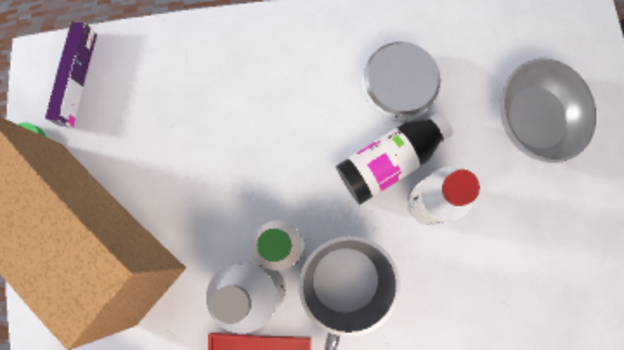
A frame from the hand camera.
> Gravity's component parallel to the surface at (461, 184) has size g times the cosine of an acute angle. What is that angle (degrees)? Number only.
90
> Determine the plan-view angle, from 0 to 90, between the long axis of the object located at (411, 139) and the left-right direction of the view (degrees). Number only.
32
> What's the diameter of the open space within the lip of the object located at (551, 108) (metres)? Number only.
0.113
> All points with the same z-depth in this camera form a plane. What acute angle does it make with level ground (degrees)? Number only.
8
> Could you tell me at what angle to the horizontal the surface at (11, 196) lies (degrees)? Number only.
0
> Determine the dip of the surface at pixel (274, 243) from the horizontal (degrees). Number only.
0
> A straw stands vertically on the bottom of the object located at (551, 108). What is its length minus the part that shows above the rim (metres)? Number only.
0.037
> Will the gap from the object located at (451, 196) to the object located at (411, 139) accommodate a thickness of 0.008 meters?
Yes
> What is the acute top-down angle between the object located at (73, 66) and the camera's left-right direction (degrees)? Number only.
81
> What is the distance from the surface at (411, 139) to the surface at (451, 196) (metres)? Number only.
0.122
